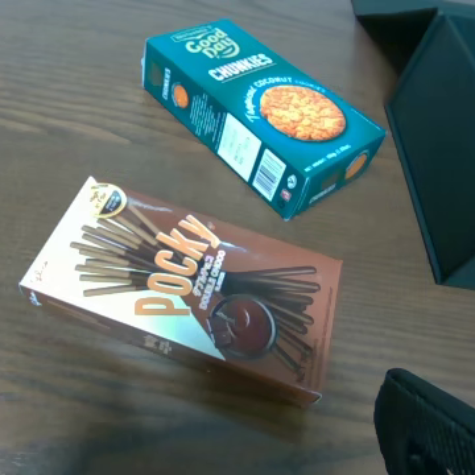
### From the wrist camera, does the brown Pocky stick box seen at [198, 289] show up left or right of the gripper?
Right

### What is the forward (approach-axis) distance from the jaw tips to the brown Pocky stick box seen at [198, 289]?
Approximately 10.5 cm

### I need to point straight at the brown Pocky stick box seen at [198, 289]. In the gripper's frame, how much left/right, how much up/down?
1.1 cm right; 4.1 cm down

